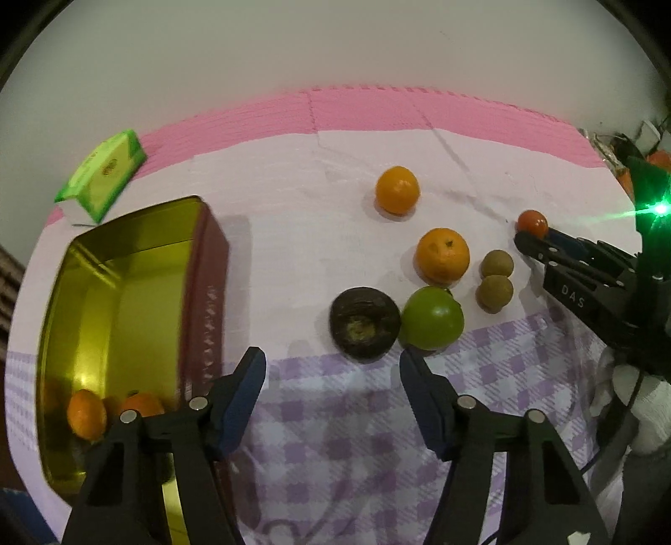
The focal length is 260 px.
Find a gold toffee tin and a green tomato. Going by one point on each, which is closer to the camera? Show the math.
Gold toffee tin: at (125, 268), depth ~ 18.8 cm
Green tomato: at (432, 318), depth ~ 13.1 cm
Compare the depths: 13.1 < 18.8
Answer: green tomato
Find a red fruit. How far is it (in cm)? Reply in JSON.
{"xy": [140, 404], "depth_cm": 11.2}
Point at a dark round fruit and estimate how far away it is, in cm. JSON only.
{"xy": [363, 323], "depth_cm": 13.9}
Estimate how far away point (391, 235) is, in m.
0.19
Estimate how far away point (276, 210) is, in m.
0.21
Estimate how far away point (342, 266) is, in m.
0.18
